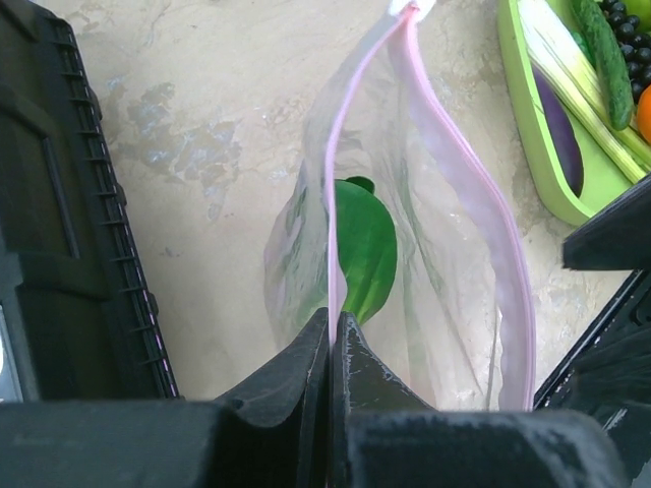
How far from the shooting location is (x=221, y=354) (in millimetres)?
439

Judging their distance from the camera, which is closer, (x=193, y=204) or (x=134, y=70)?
(x=193, y=204)

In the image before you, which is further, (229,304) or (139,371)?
(229,304)

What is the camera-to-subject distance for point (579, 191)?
45.2 cm

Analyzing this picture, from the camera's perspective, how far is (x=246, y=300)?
17.80 inches

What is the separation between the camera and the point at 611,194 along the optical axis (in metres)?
0.485

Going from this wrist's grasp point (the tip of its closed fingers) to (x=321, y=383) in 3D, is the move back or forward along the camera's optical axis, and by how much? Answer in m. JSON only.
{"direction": "back", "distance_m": 0.059}

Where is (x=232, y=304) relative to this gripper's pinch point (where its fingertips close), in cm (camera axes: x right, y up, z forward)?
(-9.7, -3.6, 30.2)

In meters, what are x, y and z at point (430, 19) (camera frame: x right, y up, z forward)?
(0.132, 0.281, 0.539)

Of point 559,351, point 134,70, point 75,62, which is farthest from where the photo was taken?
point 134,70

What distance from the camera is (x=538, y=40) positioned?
490 millimetres

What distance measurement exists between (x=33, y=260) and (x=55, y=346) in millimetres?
50

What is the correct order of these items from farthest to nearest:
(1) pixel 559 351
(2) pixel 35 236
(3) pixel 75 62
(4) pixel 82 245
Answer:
(1) pixel 559 351 > (3) pixel 75 62 > (4) pixel 82 245 > (2) pixel 35 236

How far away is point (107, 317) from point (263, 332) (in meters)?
0.163

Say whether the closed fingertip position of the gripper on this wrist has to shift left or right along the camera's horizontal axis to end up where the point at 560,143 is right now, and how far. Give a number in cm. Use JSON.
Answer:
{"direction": "right", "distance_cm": 24.7}

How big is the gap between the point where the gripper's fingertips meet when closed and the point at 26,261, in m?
0.200

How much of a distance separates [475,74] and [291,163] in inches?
9.93

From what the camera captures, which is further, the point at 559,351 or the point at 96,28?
the point at 96,28

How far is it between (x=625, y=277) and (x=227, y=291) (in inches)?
17.25

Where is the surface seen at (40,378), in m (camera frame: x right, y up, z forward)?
(-0.148, -0.070, 0.237)

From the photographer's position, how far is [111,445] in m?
0.031

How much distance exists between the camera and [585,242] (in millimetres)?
149

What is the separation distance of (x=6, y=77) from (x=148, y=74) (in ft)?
0.710

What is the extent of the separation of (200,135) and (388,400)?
46.6cm

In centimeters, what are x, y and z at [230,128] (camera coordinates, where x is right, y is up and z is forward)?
(-10.5, 12.8, 49.6)

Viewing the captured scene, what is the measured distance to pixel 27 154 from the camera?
0.297 m

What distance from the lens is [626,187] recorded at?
0.488 meters
